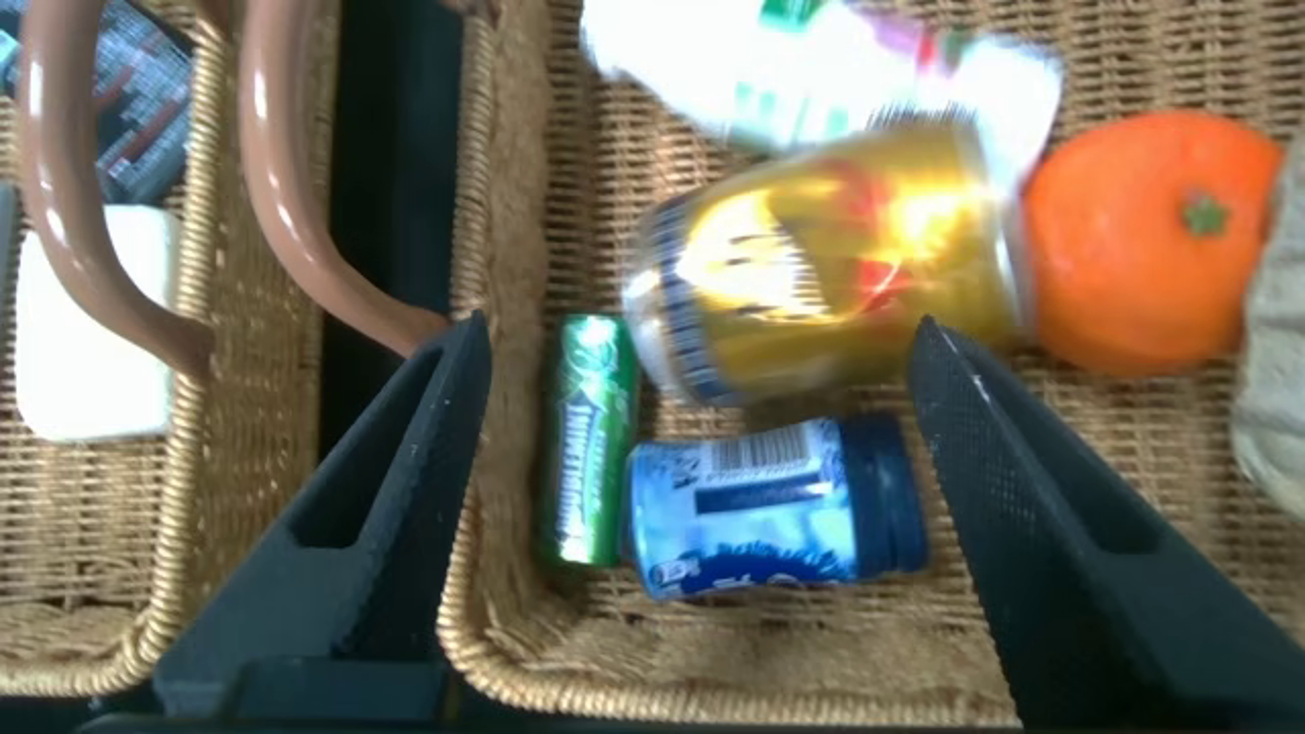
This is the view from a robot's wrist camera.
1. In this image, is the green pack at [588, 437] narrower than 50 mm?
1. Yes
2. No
1
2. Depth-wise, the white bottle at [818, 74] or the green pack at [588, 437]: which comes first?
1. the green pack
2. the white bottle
2
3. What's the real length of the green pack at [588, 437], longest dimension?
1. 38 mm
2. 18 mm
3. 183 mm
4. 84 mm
4
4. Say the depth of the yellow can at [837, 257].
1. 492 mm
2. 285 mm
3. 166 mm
3
